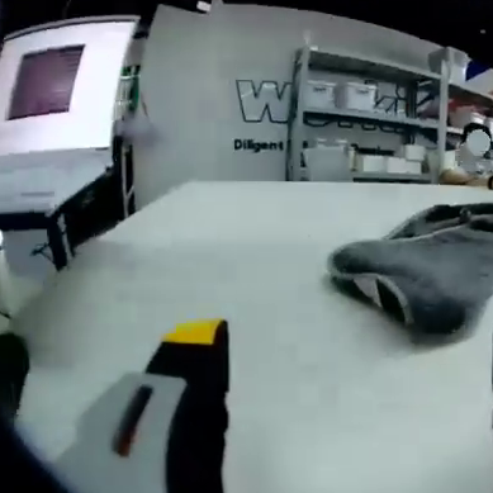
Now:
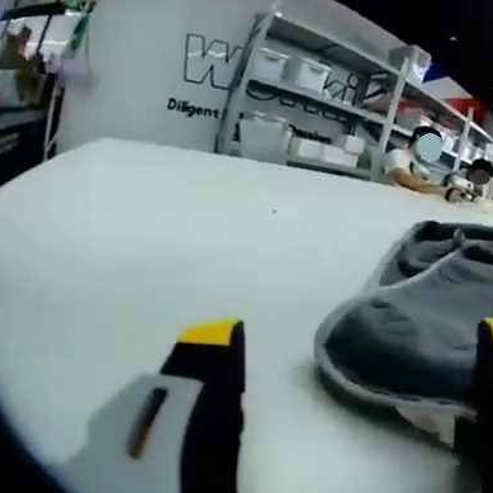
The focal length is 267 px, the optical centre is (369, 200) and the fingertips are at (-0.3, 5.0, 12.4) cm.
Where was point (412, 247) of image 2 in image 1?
[419, 226]
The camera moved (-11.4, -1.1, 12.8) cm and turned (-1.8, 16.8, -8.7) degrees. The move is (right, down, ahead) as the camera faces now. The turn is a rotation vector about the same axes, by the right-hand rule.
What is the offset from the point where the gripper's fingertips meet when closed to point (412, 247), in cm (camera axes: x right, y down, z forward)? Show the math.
In image 1: (419, 226)
Lens distortion: small
Corrected for the turn = (419, 226) rotated by (1.8, -16.8, 8.7) degrees = (336, 219)
Parallax in x = 336 − 412 = -76 px
Pixels from centre = 336 − 369 = -33 px
Depth = (focal length × move right − pixels from centre × move ahead) / parallax = (267 × (-11.4) − (-33) × 12.8) / (-76) = (-3043.8 − (-422.4)) / (-76) = -2621.4 / (-76) = 34.5 cm
Right of the camera = (x − centre x) × depth / focal length = (412 − 369) × 34.5 / 267 = 5.6 cm
Down from the camera = (y − centre y) × depth / focal length = (247 − 200) × 34.5 / 267 = 6.1 cm
From the fingertips = (right, down, depth) − fingertips = (5.6, 6.1, 34.5) − (-0.3, 5.0, 12.4) = (5.9, 1.1, 22.1) cm
If I closed now, would that point be between the fingertips? no
